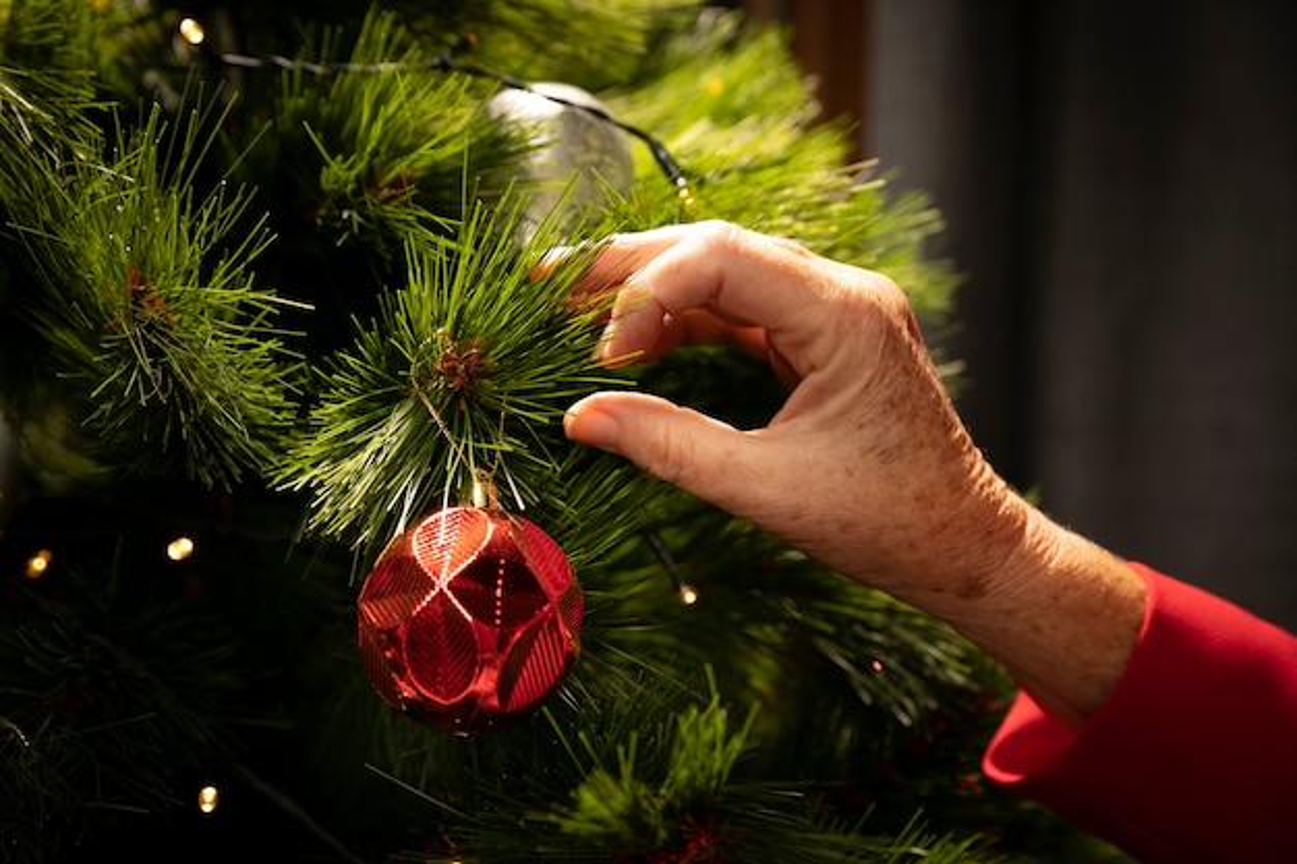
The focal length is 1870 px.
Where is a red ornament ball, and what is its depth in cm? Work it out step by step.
Pixel: (469, 620)
Edges: (380, 695), (556, 543)
Size in pixels = √((556 − 380)² + (695 − 543)²) = 233 px
True size ≈ 7.2 cm
Distance = focal length × true size / size in pixels = 1870 × 7.2 / 233 = 57.8 cm
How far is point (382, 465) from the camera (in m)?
0.59
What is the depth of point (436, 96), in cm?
69.0
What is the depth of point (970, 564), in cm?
72.8
